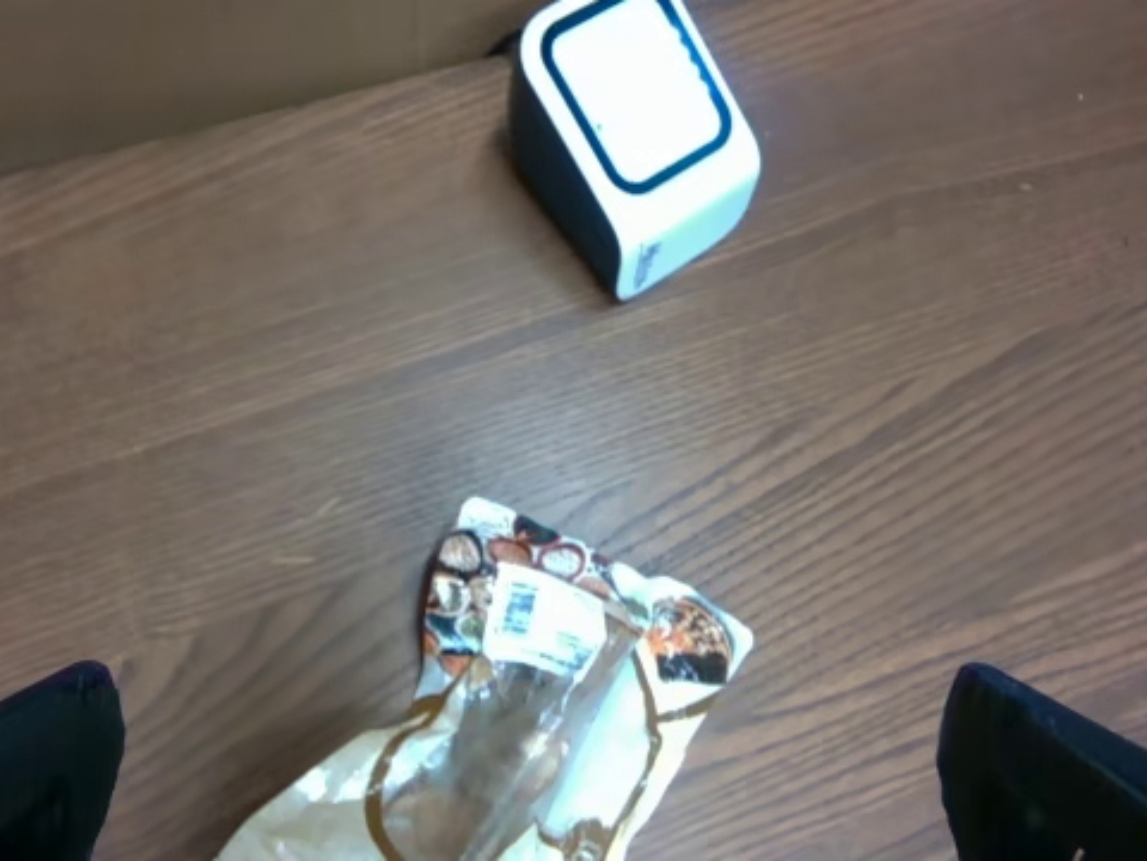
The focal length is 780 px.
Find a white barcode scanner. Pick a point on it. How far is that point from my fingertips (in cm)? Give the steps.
Where the fingertips would meet: pixel (513, 707), depth ~ 9.5 cm
White barcode scanner: pixel (636, 151), depth ~ 35.2 cm
Ahead = object depth - fingertip depth = 35.2 - 9.5 = 25.7 cm
Right of the fingertips ~ 5.4 cm
Down from the fingertips ~ -16.1 cm
Distance = sqrt(ahead**2 + right**2 + down**2) = sqrt(25.7**2 + 5.4**2 + (-16.1)**2) = 30.8 cm
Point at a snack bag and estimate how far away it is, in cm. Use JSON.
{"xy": [581, 656], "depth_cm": 33.2}
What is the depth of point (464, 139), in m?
0.427
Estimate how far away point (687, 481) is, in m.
0.385
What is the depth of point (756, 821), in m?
0.342
